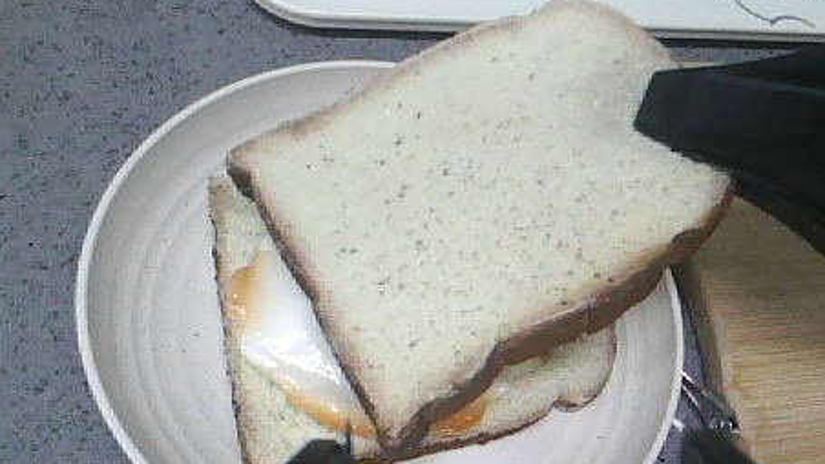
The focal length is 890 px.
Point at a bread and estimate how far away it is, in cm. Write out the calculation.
Location: (469, 214)
Opposite edges: (315, 302), (632, 125)
Size in the image = sqrt((632 - 315)^2 + (302 - 125)^2) = 363 px
Actual size: about 10.8 cm
Depth = focal length * actual size / size in the image = 890 * 10.8 / 363 = 26.5 cm
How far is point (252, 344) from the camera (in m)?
0.28
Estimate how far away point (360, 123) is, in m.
0.28
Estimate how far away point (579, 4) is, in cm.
28.9
